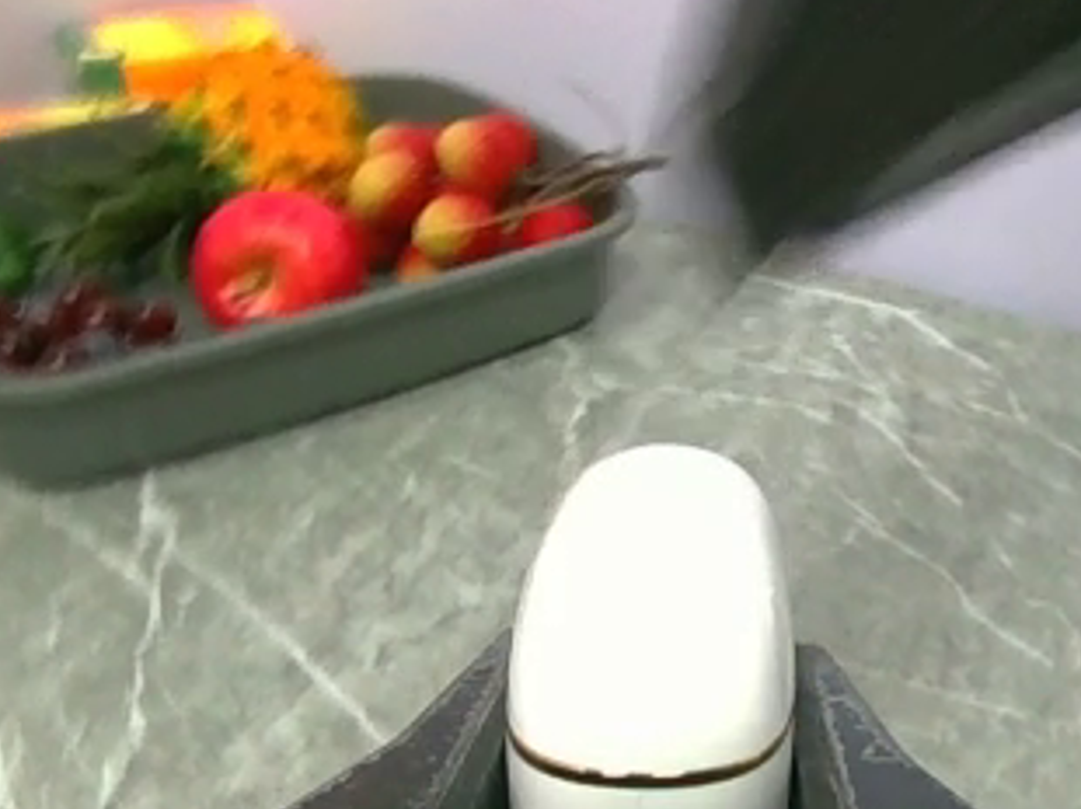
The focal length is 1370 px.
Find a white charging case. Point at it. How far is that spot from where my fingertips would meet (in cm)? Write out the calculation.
Where the fingertips would meet: pixel (673, 670), depth ≈ 14.9 cm
White charging case: pixel (650, 664), depth ≈ 10.2 cm
Forward = object depth - fingertip depth = 10.2 - 14.9 = -4.7 cm
Right of the fingertips ≈ 0.0 cm
Down from the fingertips ≈ -0.6 cm
Straight-line distance = √(forward² + right² + down²) = √((-4.7)² + 0.0² + (-0.6)²) = 4.7 cm
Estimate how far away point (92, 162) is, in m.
0.702
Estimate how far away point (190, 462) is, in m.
0.589
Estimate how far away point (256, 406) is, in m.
0.588
